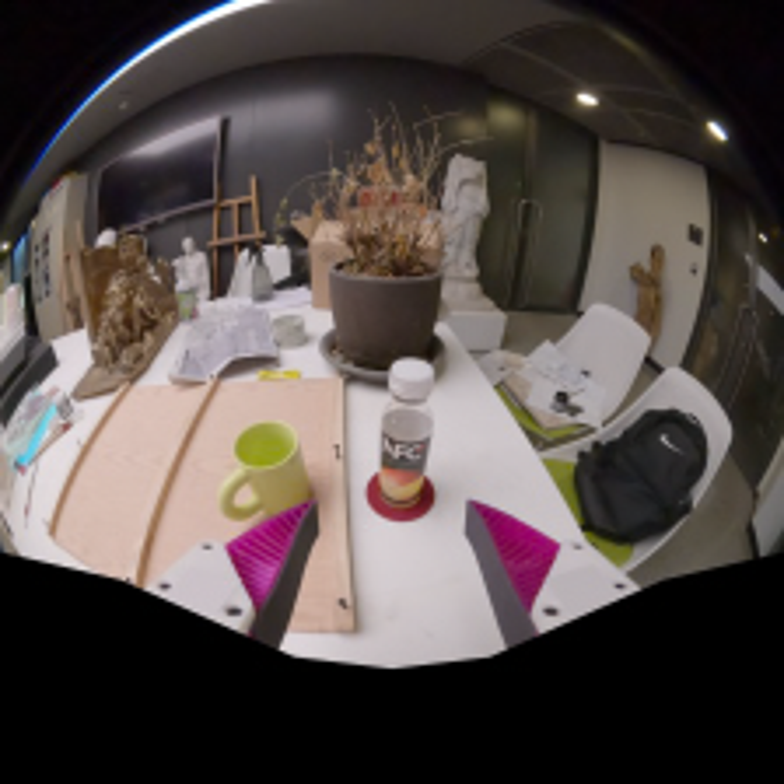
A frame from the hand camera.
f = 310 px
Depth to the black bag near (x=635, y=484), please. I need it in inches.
I'd say 22.3 inches.
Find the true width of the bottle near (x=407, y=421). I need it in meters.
Around 0.044 meters across.
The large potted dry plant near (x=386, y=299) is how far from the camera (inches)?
Roughly 19.9 inches.
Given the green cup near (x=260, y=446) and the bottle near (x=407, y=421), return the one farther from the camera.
I'd go with the green cup.
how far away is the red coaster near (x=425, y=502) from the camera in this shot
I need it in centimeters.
37.0 centimeters.
